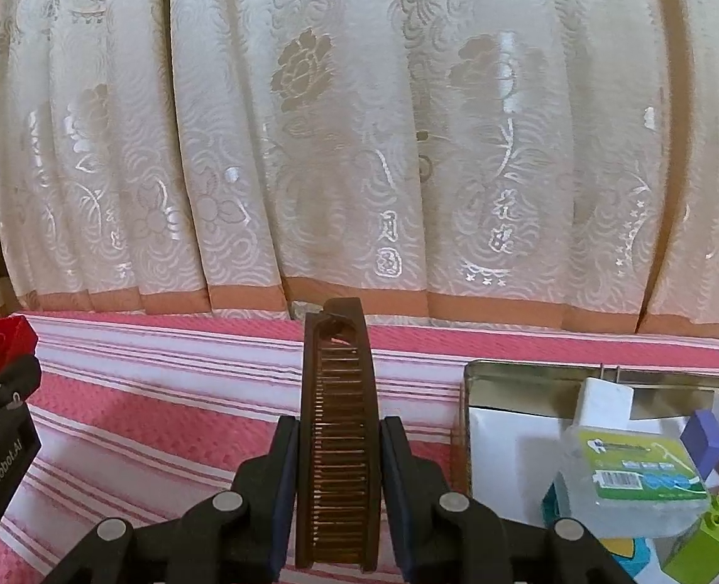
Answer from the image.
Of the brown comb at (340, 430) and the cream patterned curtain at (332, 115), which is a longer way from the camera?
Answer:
the cream patterned curtain
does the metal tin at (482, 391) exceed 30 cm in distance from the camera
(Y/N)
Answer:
N
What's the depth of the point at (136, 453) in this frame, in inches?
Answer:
approx. 8.4 in
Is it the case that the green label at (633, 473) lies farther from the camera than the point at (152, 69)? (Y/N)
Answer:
N
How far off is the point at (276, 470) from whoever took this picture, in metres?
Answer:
approx. 0.086 m
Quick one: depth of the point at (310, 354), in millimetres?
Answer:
approx. 133 mm
